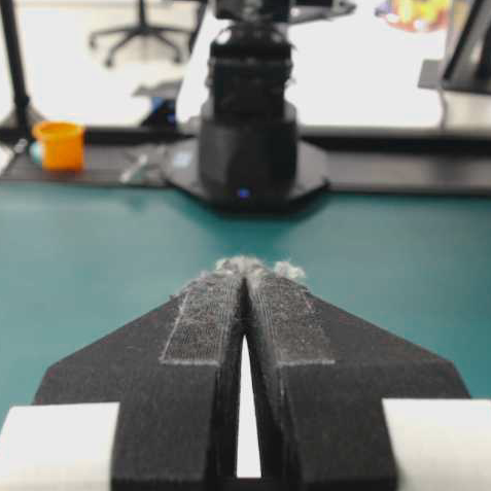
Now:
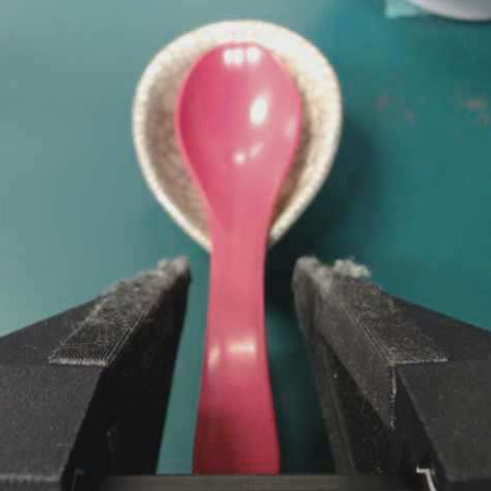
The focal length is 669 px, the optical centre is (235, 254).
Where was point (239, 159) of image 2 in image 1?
out of view
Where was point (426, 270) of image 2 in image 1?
out of view
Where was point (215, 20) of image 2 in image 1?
out of view
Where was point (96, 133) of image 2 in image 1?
out of view
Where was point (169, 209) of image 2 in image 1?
out of view
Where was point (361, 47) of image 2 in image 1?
out of view
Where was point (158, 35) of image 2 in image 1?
out of view
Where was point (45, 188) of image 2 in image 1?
out of view
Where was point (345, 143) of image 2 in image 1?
out of view
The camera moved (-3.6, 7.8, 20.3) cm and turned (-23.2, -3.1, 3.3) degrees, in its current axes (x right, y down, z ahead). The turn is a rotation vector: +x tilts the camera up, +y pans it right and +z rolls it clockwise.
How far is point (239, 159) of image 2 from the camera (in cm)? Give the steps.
Same point in image 1: out of view, so can't triangulate
Depth by eye ≈ 18.6 cm
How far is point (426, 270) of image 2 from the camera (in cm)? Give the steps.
Same point in image 1: out of view, so can't triangulate
Depth by eye ≈ 18.6 cm
